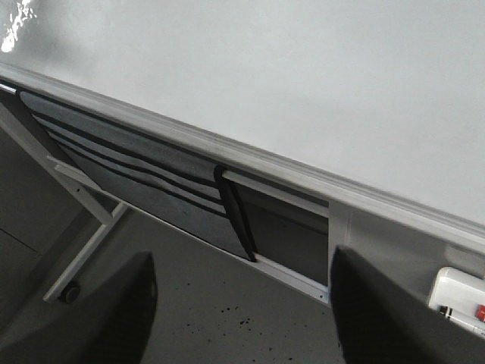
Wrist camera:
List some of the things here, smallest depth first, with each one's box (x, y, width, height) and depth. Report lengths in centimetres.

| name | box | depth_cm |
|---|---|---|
| white power strip | [428, 267, 57, 51] | 35.2 |
| gray fabric storage organizer | [20, 91, 234, 169] | 52.1 |

